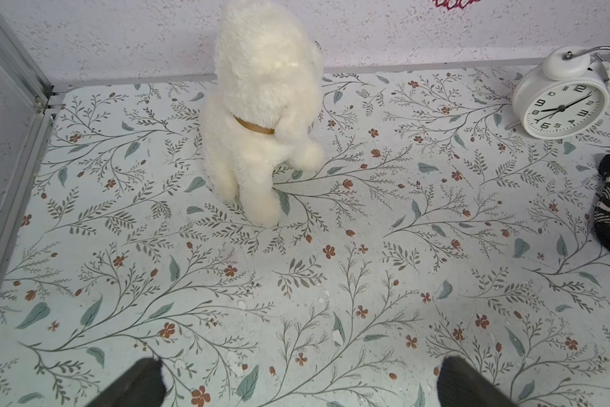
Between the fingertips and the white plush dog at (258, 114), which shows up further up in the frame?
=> the white plush dog at (258, 114)
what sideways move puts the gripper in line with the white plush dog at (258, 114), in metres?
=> 0.047 m left
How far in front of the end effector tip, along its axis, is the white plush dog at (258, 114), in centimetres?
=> 23.0 cm
